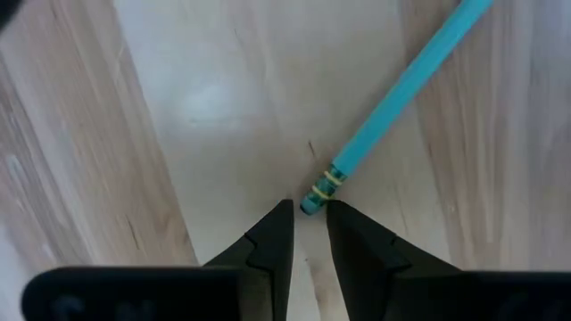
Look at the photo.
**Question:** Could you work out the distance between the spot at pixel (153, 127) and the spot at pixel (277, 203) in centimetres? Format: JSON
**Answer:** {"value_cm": 5.2}

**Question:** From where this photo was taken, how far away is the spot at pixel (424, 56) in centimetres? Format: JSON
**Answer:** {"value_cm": 9.1}

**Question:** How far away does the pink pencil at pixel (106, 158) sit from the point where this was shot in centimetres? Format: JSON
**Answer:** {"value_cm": null}

